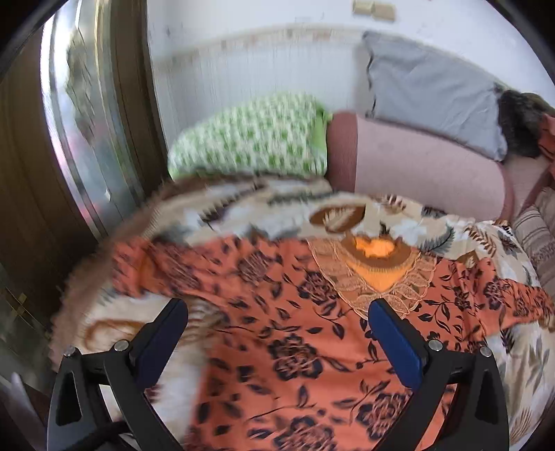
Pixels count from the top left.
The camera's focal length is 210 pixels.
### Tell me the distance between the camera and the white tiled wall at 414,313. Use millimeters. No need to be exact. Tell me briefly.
I can't see the white tiled wall here.

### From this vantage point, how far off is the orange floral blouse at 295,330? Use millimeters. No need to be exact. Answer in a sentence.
The distance from the camera to the orange floral blouse at 295,330 is 289mm.

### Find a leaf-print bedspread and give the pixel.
347,212

